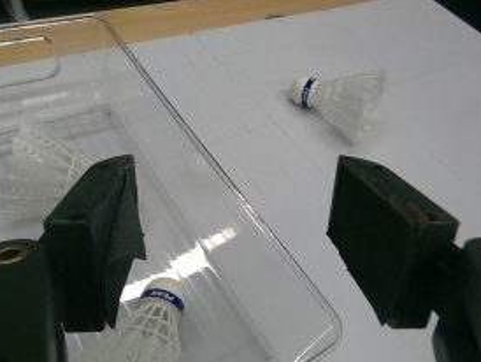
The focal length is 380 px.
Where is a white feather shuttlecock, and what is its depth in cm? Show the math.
Location: (44, 164)
Edges: (1, 212), (59, 137)
Apparent span = sqrt((59 - 1)^2 + (212 - 137)^2) = 95 px
Real span: about 5.2 cm
Distance = focal length * real span / apparent span = 380 * 5.2 / 95 = 20.8 cm
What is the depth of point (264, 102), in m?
0.36
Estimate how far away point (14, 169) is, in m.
0.20
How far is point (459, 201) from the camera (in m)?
0.33
